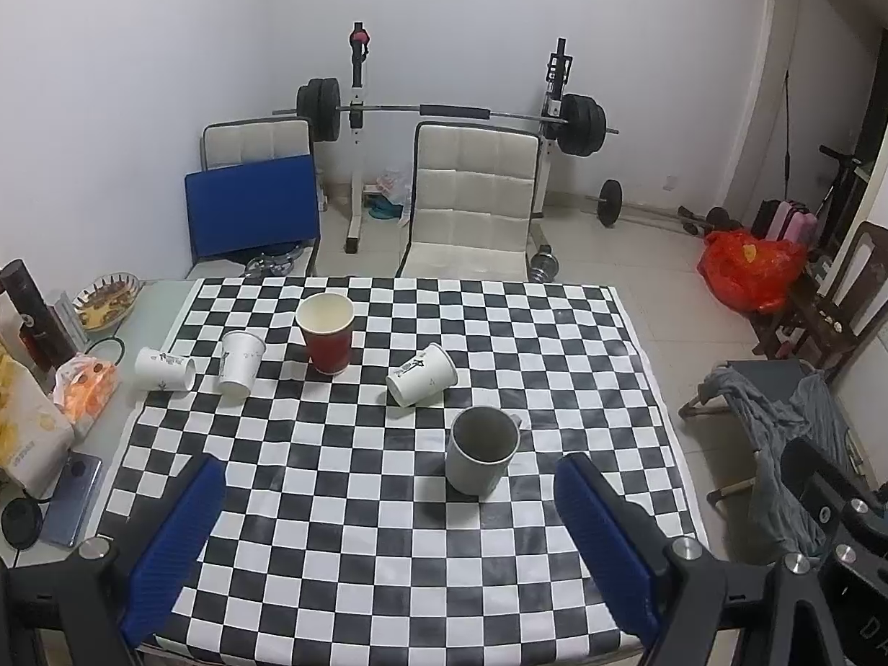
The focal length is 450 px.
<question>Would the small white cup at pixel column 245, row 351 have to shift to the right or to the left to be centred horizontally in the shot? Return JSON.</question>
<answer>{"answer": "right"}</answer>
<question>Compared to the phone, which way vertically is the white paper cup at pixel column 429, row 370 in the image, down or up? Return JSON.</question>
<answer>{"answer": "up"}</answer>
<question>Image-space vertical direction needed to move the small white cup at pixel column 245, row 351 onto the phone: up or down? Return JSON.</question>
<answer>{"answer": "down"}</answer>
